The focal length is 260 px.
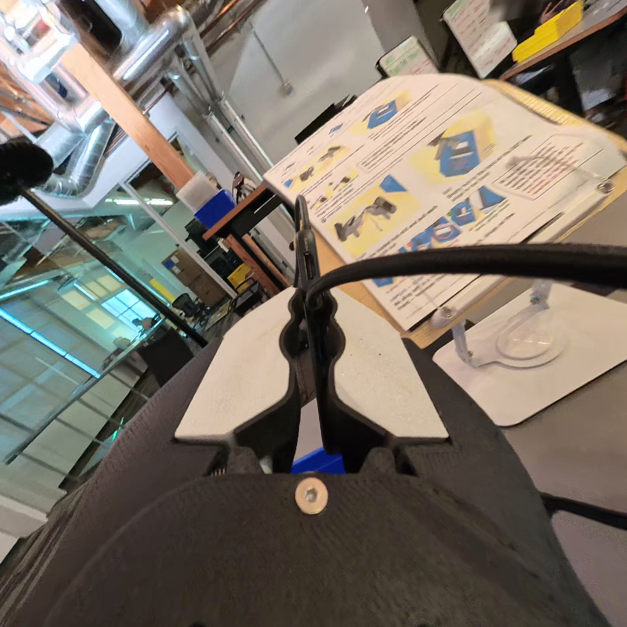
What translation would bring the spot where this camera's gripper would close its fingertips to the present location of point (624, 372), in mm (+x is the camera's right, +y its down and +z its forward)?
(339, 76, 145)

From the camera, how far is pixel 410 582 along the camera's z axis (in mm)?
39

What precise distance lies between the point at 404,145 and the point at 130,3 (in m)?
2.836

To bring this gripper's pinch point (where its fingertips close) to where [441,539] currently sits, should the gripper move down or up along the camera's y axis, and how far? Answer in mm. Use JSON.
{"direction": "down", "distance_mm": 48}

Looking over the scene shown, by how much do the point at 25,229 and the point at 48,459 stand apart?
3107 millimetres

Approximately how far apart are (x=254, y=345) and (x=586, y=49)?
8.994ft

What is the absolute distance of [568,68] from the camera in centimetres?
165.3

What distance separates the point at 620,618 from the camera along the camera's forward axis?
0.624 feet

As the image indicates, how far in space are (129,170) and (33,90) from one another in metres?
1.184

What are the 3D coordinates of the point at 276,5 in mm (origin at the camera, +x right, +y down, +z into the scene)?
(-463, -3886, 3317)

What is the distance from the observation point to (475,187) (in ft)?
1.013

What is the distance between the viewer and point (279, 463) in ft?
0.967

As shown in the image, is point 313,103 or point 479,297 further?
point 313,103

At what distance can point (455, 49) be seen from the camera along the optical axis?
3.905ft

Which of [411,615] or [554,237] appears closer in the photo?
[411,615]

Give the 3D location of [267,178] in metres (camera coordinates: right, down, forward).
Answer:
(-0.085, -0.254, 0.493)

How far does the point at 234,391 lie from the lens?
0.074 m

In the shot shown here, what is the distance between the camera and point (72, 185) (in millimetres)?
2736

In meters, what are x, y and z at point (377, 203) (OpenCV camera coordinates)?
(0.083, -0.141, 0.339)

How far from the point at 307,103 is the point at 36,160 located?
11.712 feet

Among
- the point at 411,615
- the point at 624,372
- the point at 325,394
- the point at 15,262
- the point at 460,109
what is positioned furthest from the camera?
the point at 15,262

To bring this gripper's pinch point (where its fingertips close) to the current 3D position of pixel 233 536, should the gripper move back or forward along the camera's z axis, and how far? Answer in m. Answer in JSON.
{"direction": "back", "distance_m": 0.099}

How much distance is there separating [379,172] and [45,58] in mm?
2621

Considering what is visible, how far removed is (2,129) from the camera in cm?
287.3

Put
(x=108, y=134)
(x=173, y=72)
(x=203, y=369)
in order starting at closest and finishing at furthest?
(x=203, y=369) < (x=173, y=72) < (x=108, y=134)

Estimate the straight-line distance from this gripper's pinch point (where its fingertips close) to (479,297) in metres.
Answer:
0.211
